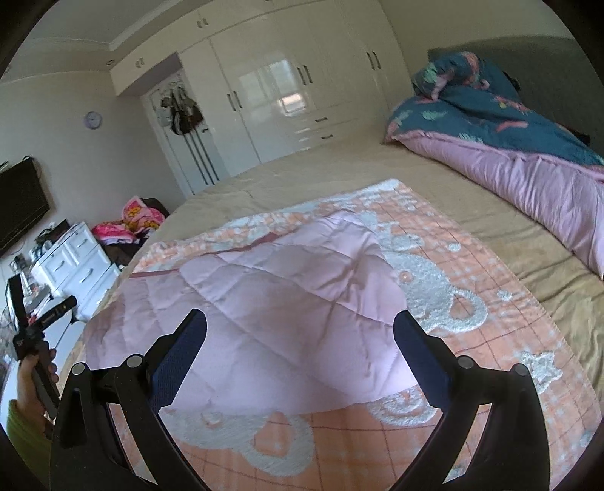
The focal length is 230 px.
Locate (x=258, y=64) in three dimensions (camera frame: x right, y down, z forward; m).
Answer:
(-0.454, -1.954, 1.869)

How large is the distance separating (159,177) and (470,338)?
135.72 inches

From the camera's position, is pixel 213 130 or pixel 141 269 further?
pixel 213 130

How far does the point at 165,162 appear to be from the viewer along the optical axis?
2851 mm

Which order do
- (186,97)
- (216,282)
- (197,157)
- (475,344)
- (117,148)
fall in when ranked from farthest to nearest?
(197,157) > (186,97) > (117,148) > (216,282) > (475,344)

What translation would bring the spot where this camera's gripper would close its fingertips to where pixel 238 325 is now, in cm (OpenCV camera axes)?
(-7.0, 4.9, 11.3)

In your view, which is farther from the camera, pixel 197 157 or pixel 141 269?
pixel 197 157

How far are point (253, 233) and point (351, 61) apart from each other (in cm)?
241.6

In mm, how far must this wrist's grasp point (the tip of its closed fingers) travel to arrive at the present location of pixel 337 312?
102

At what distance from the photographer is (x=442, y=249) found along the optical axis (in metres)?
0.346

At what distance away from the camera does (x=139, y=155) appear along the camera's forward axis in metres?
2.266

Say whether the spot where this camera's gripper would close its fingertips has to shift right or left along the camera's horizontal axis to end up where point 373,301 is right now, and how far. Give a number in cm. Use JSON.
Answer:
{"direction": "right", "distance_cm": 7.0}

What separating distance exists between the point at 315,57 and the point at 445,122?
202.4cm

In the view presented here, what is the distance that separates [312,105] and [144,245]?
6.933ft

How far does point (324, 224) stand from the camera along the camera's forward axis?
358 mm

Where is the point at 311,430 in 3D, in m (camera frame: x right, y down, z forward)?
(0.011, 0.190, 0.186)

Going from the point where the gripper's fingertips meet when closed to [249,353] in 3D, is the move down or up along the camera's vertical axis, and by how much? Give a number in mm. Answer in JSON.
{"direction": "down", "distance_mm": 71}

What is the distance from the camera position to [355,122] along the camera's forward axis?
2.248m

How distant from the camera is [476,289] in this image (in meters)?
0.254

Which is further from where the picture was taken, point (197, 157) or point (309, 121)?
point (197, 157)

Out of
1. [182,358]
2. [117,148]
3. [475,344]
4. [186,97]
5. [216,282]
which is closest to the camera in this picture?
[182,358]

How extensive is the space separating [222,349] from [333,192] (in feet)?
1.960

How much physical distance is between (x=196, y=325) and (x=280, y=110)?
2.584 m

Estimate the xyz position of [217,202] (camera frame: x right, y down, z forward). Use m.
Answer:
(-0.426, -0.233, 1.118)

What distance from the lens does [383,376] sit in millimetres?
181

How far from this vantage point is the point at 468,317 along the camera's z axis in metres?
0.226

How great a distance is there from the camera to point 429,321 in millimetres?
250
